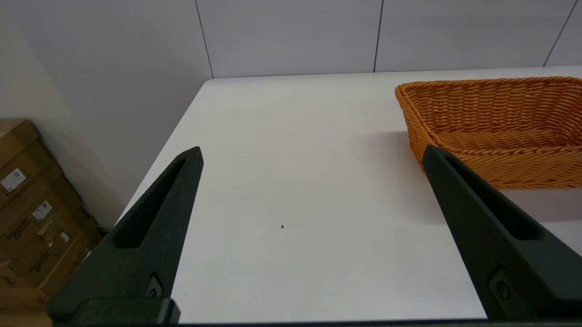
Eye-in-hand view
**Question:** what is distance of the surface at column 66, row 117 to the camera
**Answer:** 0.821 m.

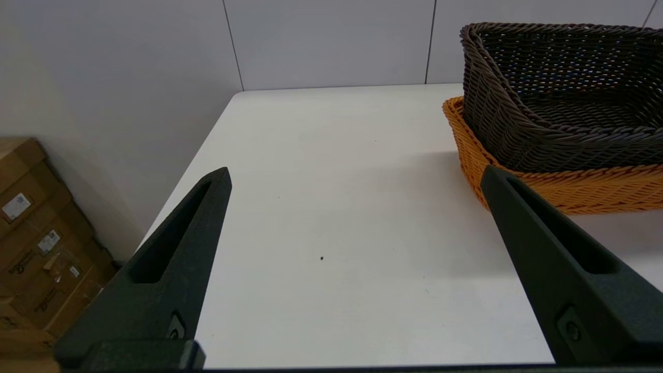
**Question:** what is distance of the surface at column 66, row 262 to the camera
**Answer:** 0.964 m.

